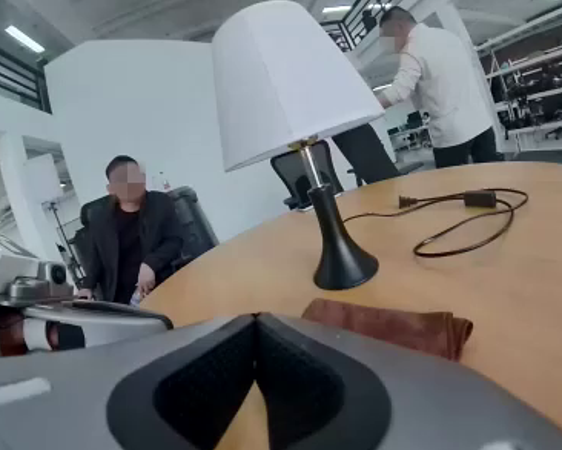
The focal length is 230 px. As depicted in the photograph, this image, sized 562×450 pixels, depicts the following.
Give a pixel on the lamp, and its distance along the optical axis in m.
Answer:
(286, 92), 0.192 m

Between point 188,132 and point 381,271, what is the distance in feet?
8.867

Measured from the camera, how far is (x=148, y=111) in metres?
2.277

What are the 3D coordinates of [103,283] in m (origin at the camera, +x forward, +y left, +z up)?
(1.065, 0.967, -0.344)

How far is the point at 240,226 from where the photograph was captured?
273.2 cm

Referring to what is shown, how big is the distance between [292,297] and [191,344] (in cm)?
26.8

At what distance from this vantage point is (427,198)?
0.459 meters

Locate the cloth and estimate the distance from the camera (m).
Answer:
(389,326), 0.181 m

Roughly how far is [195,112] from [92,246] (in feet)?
6.639

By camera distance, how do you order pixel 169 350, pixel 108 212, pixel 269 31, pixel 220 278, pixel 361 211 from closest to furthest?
1. pixel 169 350
2. pixel 269 31
3. pixel 220 278
4. pixel 361 211
5. pixel 108 212

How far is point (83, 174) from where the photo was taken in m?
2.185

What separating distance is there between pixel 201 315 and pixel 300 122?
12.79 inches

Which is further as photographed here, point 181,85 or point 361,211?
point 181,85

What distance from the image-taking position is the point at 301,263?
425 mm

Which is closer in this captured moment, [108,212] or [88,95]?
[108,212]

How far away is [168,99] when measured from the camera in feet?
7.607

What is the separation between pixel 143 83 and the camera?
220.9 centimetres

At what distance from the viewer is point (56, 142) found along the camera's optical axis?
2.048 meters

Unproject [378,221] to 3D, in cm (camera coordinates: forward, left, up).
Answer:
(46.9, -20.3, 0.4)
